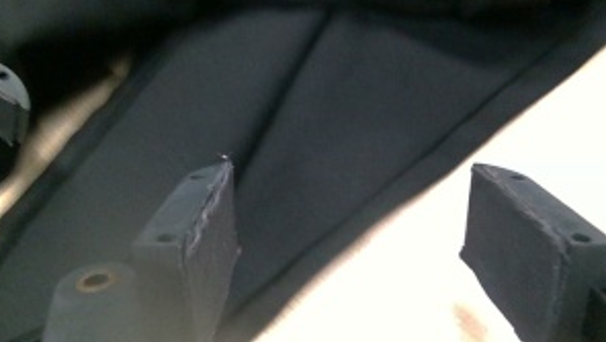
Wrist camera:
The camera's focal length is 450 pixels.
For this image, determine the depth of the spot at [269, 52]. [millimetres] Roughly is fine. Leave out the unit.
172

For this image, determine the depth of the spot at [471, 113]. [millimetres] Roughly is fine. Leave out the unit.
147

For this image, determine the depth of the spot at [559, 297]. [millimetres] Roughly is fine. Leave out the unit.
67

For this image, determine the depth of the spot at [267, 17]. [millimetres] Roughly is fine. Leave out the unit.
179

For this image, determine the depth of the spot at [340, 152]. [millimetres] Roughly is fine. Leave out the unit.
145

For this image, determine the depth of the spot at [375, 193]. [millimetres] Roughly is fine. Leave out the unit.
131

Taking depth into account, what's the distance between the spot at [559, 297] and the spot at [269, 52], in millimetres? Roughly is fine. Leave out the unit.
134

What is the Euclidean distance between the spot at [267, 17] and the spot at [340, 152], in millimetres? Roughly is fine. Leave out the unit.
71

